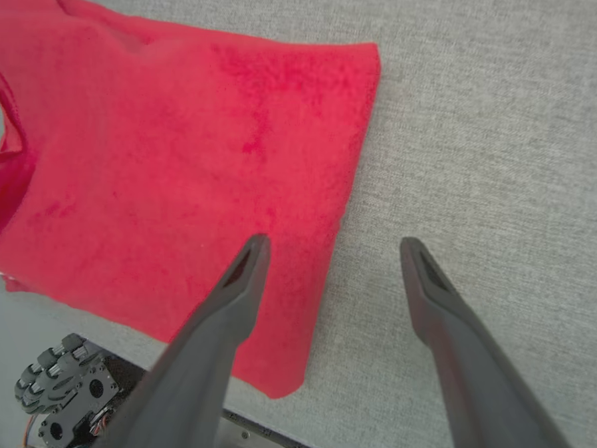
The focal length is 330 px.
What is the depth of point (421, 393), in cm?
14.7
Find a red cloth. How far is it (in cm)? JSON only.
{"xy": [185, 128], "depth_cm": 14.5}
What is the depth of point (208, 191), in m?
0.148
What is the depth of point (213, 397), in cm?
6.6
